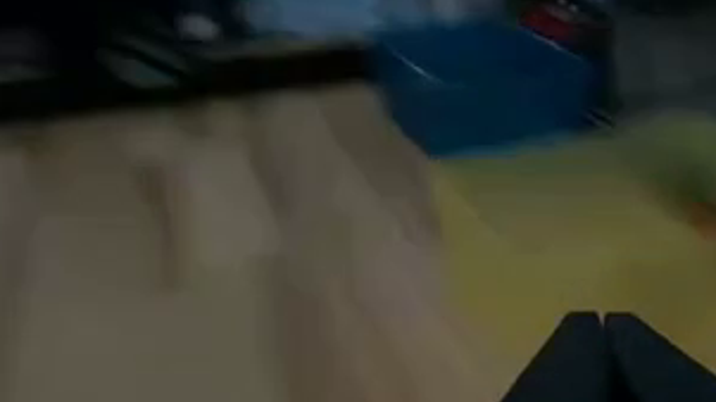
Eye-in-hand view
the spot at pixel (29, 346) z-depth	0.400 m
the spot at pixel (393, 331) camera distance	0.381 m
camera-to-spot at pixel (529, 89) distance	0.533 m
